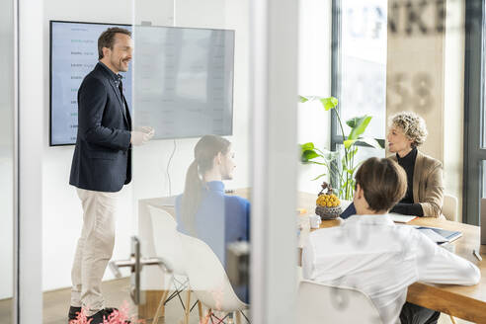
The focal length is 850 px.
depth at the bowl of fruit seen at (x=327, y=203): 4.66 m
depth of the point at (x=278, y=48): 4.41 m
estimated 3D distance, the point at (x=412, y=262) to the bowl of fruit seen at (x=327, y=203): 0.71 m
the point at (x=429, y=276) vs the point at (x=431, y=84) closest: the point at (x=431, y=84)
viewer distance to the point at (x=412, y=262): 4.98 m
